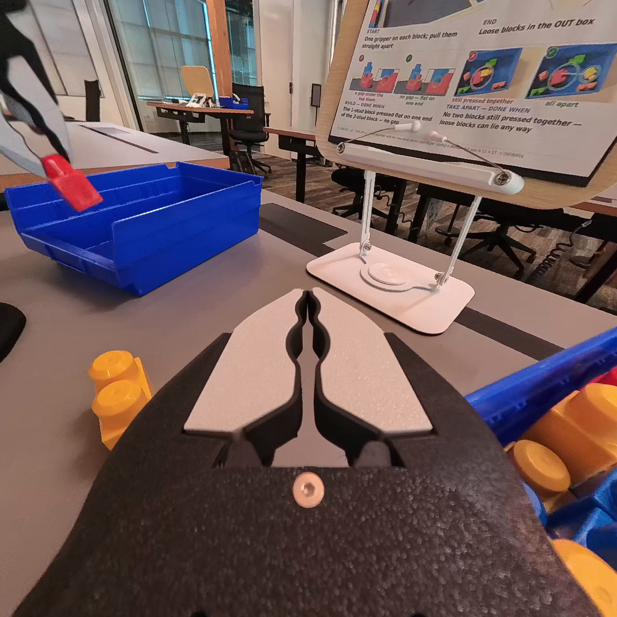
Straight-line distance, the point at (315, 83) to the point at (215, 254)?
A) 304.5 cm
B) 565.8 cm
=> B
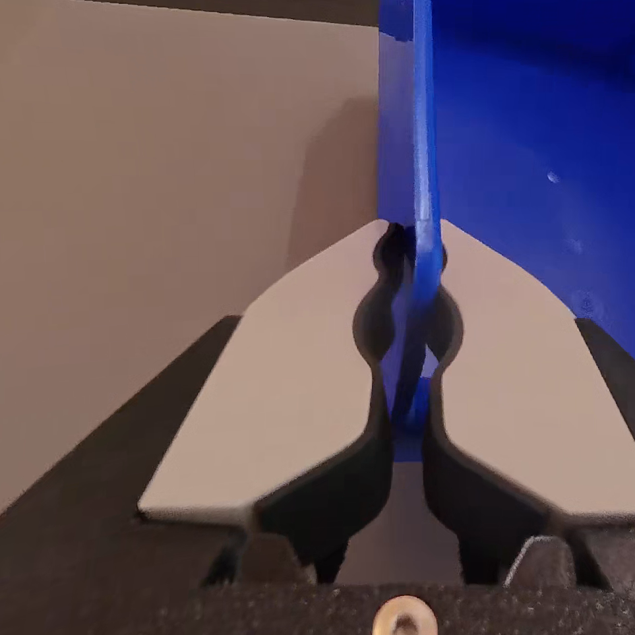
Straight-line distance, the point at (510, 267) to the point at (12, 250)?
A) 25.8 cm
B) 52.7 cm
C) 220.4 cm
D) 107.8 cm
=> A
